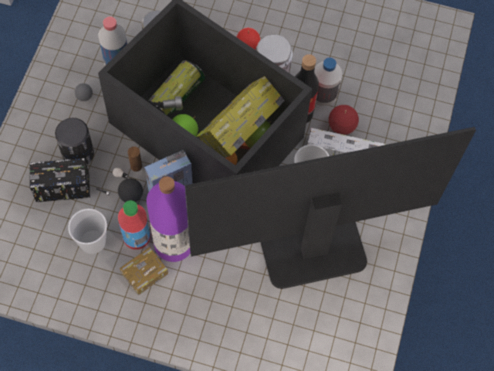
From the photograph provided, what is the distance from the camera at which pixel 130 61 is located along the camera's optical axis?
80.59 inches

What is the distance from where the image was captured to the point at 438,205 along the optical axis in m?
3.031

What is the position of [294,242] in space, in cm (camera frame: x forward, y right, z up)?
(205.3, 10.5, -12.6)

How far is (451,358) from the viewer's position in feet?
9.239

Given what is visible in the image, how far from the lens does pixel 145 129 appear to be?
2.048 m

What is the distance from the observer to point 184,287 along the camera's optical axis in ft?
6.600

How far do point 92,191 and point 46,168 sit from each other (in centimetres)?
12.2

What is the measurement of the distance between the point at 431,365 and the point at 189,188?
56.94 inches

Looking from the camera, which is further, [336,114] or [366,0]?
[366,0]

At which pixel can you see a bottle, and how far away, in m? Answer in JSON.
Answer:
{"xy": [169, 219], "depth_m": 1.825}

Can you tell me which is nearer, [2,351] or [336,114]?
[336,114]

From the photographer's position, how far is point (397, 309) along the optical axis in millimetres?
2004

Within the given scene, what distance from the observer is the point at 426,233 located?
9.803 ft

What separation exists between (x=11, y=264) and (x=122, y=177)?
12.34 inches

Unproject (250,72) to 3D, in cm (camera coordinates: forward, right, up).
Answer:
(207.9, 0.8, 25.4)

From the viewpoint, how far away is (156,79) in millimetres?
2222

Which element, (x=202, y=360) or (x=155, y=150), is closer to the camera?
(x=202, y=360)

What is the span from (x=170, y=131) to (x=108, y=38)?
32.1 centimetres
